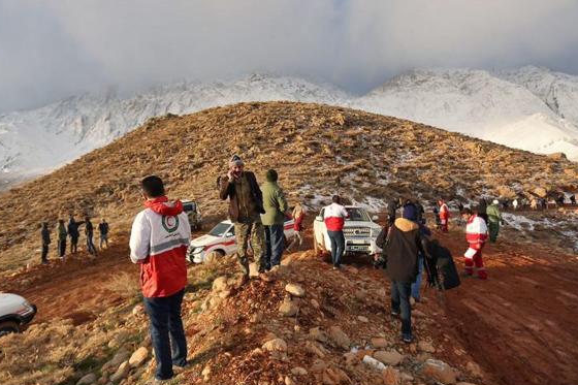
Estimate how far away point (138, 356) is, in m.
4.973
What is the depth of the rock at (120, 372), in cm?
484.4
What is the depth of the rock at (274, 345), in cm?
396.9
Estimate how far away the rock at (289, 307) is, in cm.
508.2
